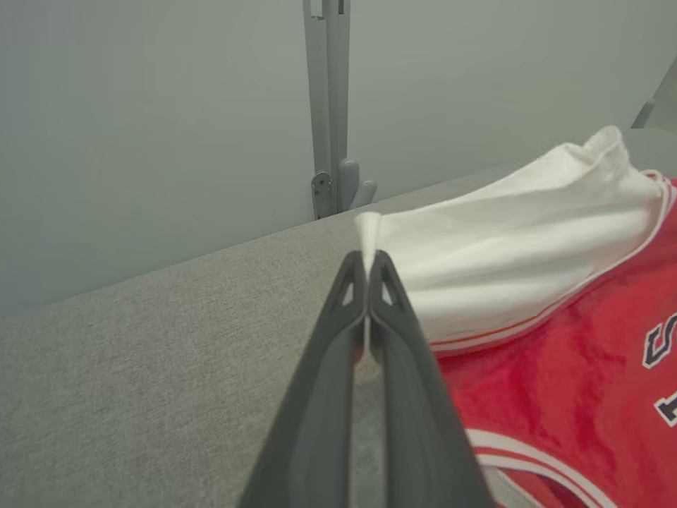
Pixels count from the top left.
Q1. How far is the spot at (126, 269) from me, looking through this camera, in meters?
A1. 0.550 m

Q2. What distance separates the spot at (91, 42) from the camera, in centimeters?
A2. 36.1 cm

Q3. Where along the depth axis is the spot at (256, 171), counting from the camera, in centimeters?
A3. 53.2 cm

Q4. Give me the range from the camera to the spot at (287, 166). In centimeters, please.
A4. 54.7 cm

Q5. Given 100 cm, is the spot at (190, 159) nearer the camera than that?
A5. yes

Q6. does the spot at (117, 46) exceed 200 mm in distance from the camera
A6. yes

